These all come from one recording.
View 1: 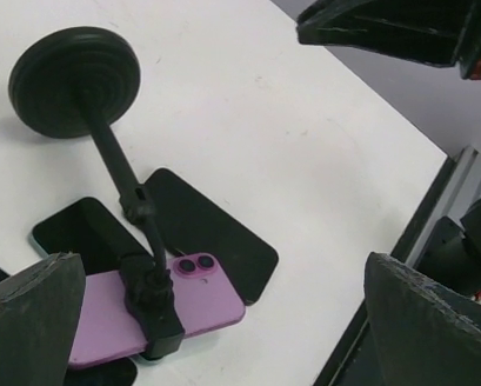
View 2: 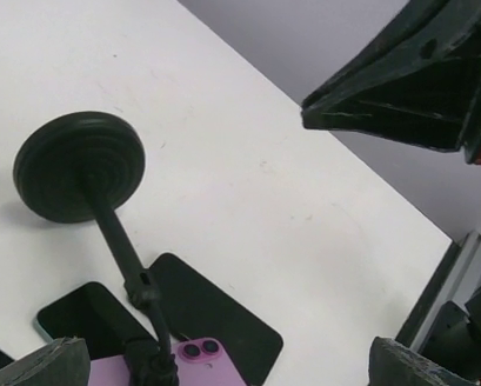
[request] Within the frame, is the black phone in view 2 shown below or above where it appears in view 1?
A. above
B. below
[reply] B.
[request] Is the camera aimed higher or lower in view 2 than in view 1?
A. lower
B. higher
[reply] B.
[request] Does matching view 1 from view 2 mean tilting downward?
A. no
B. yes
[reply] B.
